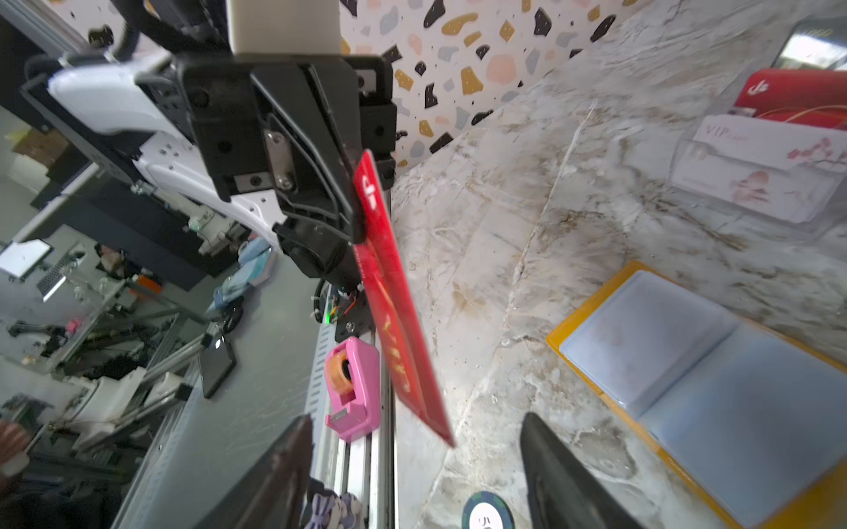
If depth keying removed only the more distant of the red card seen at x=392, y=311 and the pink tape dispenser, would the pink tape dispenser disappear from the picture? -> Yes
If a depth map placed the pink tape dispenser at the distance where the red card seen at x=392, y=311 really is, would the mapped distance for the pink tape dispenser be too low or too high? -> Too low
